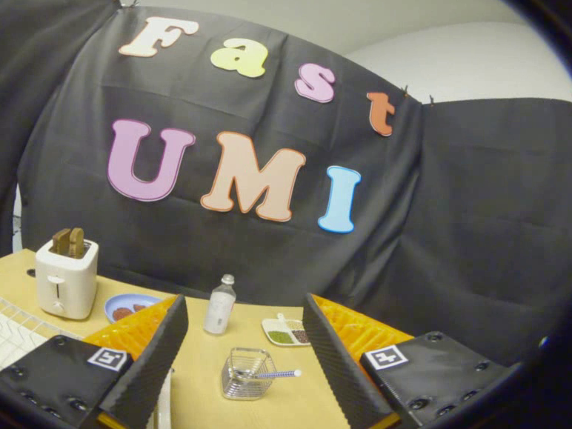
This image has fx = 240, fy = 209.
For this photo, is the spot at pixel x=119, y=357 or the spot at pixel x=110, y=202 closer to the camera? The spot at pixel x=119, y=357
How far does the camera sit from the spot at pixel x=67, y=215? ~60.2 centimeters
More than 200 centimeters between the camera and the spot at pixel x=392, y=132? No
